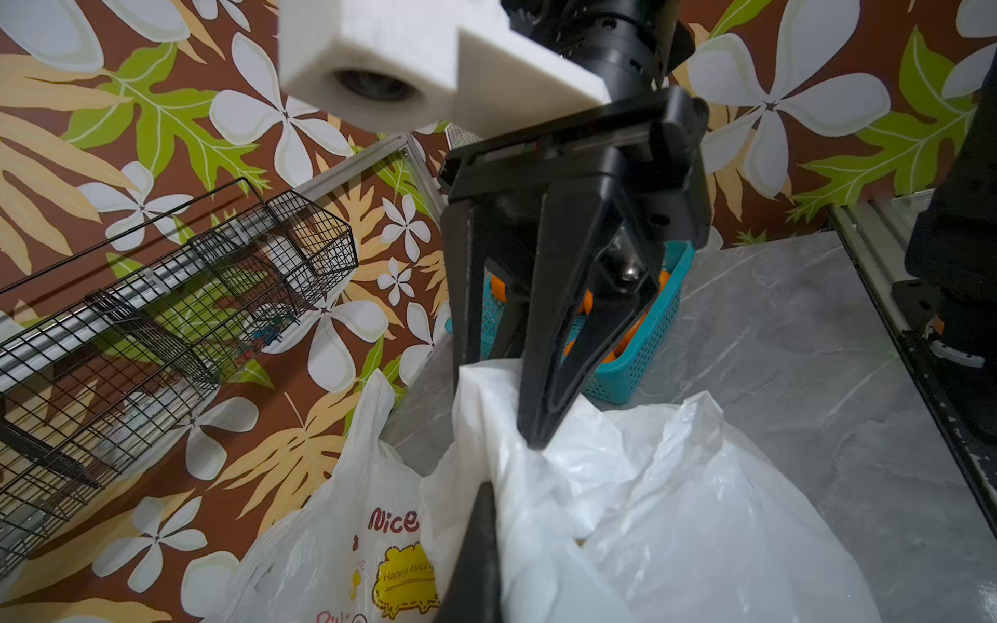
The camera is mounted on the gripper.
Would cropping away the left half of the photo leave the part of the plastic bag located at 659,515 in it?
yes
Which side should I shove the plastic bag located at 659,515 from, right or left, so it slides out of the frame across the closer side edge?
left
